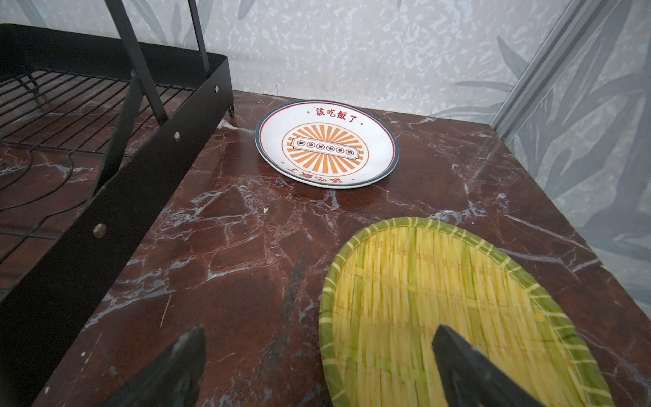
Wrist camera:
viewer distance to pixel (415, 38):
360 mm
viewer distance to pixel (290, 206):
236 mm
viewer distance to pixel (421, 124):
377 mm
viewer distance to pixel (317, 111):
348 mm
